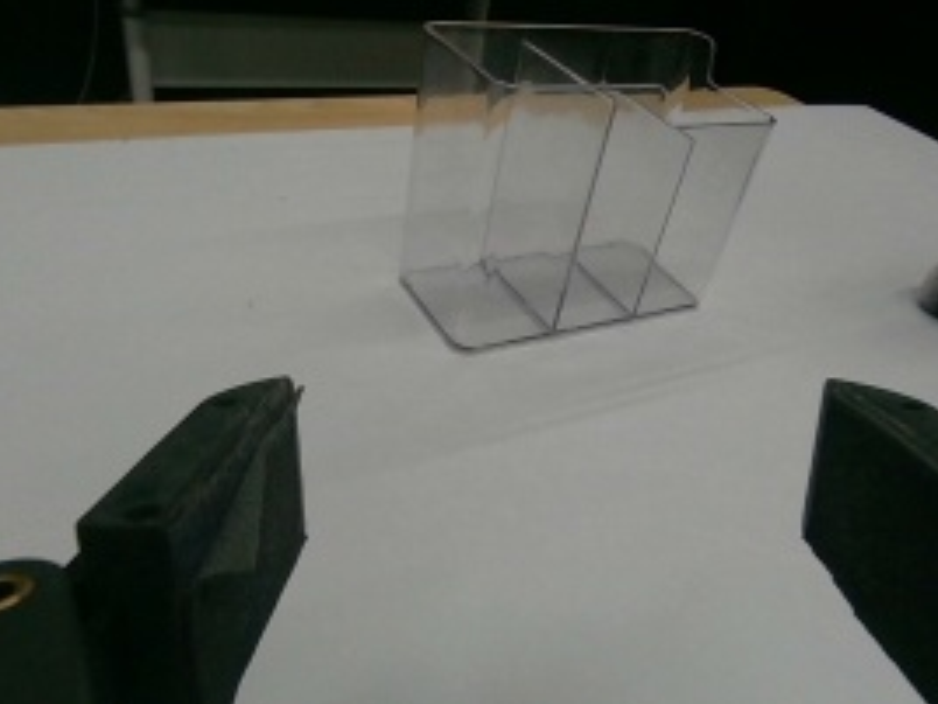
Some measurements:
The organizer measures 13.1 centimeters across.
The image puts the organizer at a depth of 25.2 centimeters.
